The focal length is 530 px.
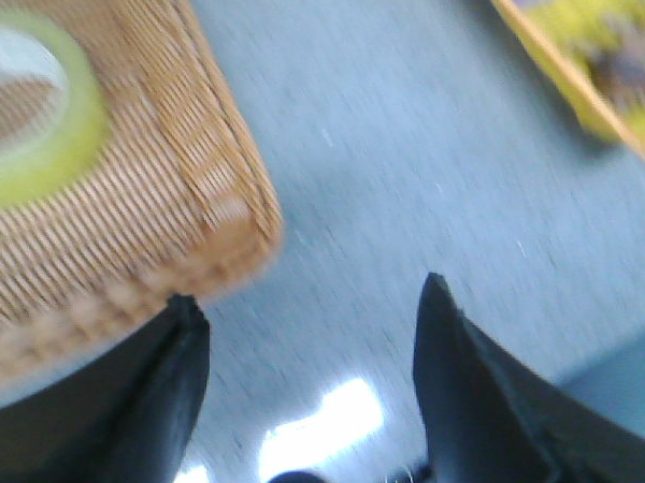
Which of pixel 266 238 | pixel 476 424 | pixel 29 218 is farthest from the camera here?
pixel 29 218

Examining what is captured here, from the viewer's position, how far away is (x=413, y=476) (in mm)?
327

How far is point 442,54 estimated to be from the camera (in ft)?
1.329

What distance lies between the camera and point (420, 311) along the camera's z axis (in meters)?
0.125

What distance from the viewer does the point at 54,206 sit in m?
0.324

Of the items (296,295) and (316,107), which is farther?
(316,107)

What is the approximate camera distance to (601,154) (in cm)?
40.0

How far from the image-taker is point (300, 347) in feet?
1.103

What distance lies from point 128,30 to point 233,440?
27.5cm

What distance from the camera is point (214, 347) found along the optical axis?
12.94 inches

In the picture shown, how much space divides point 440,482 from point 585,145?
1.201 feet

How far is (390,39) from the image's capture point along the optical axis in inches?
15.86

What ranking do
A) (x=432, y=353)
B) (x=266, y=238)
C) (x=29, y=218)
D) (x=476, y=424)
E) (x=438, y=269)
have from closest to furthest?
1. (x=476, y=424)
2. (x=432, y=353)
3. (x=266, y=238)
4. (x=29, y=218)
5. (x=438, y=269)

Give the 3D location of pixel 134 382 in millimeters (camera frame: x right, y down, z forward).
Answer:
(-28, 21, 81)

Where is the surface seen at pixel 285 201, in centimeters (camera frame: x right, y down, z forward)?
(-2.5, -2.8, 35.8)

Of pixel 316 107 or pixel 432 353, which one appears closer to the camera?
pixel 432 353

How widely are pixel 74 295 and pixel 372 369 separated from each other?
185mm

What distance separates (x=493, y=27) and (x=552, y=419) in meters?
0.410

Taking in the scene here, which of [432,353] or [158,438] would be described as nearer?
[158,438]

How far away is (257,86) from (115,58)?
96 millimetres

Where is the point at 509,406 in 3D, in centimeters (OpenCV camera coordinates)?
(2.7, 2.4, 7.7)

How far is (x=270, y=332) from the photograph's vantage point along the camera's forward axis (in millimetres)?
336

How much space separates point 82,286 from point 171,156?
0.096m
